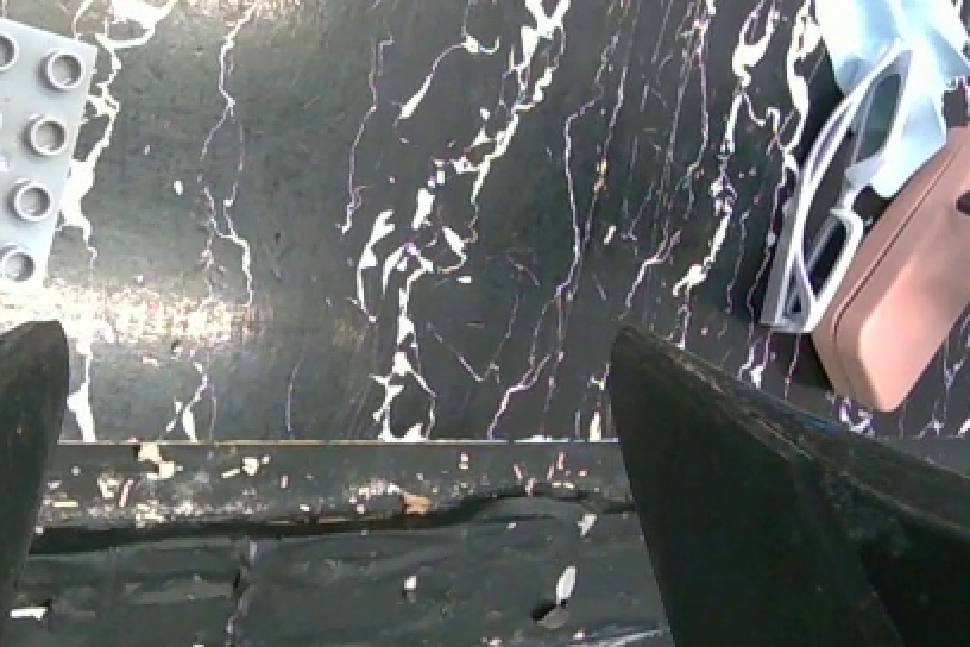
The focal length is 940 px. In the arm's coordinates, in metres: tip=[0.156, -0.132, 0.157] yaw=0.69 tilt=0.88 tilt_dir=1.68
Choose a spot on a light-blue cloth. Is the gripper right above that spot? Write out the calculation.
Light-blue cloth: at (880, 1)
Going straight down, the gripper lands at: (64, 222)
Gap right in the picture ≈ 0.387 m
Gap up in the picture ≈ 0.079 m
Picture right, in the arm's axes = (cos(yaw), sin(yaw)) = (cos(0.69), sin(0.69)) = (0.771, 0.637)
Picture up, in the arm's axes = (-sin(yaw), cos(yaw)) = (-0.637, 0.771)
Move = gap right · picture right + gap up · picture up = 0.387 · (0.771, 0.637) + 0.079 · (-0.637, 0.771) = (0.248, 0.307) m
Target = tip + move = (0.156, -0.132) + (0.248, 0.307) = (0.404, 0.175) m
Length of the move = √(0.248² + 0.307²) = 0.395 m
Lined up (within 0.02 m)? 0.395 ≥ 0.02, so no
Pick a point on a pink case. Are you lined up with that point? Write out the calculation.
Pink case: at (923, 262)
Going straight down, the gripper lands at: (64, 222)
Gap right in the picture ≈ 0.425 m
Gap up in the picture ≈ -0.050 m
Picture right, in the arm's axes = (cos(yaw), sin(yaw)) = (cos(0.69), sin(0.69)) = (0.771, 0.637)
Picture up, in the arm's axes = (-sin(yaw), cos(yaw)) = (-0.637, 0.771)
Move = gap right · picture right + gap up · picture up = 0.425 · (0.771, 0.637) + (-0.050) · (-0.637, 0.771) = (0.360, 0.232) m
Target = tip + move = (0.156, -0.132) + (0.360, 0.232) = (0.516, 0.100) m
Length of the move = √(0.360² + 0.232²) = 0.428 m
Lined up (within 0.02 m)? 0.428 ≥ 0.02, so no
